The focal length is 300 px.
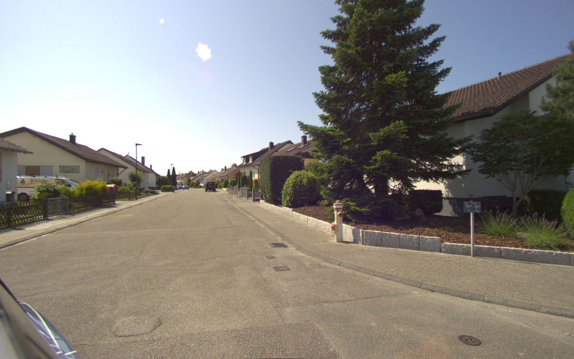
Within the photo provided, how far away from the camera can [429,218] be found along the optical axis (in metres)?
9.17

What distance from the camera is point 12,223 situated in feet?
34.7

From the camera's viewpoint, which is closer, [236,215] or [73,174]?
[236,215]

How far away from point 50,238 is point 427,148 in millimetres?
11620

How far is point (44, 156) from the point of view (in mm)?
28552

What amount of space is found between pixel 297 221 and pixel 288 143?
43.7 m

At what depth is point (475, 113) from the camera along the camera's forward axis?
35.1ft

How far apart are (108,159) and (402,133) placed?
138 ft

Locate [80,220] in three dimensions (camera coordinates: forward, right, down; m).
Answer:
(13.15, -8.93, 1.78)

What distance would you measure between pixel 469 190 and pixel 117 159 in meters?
52.9

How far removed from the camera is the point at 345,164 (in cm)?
897

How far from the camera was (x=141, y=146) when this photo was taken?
27775 mm

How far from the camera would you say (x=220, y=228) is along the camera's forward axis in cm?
1042

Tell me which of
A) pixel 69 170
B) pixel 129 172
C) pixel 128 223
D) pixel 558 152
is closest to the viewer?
pixel 558 152

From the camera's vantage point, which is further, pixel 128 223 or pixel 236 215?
pixel 236 215

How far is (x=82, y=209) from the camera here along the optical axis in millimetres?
16723

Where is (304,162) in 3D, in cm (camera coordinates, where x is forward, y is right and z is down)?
(1752, 130, -93)

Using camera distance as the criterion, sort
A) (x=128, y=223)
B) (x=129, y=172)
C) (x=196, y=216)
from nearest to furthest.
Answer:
(x=128, y=223) → (x=196, y=216) → (x=129, y=172)

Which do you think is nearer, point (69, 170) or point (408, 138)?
point (408, 138)

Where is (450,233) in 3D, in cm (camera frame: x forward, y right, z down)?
(719, 406, 130)

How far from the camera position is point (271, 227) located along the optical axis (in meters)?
10.6

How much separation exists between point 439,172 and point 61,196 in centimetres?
1784

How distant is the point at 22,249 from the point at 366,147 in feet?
31.7
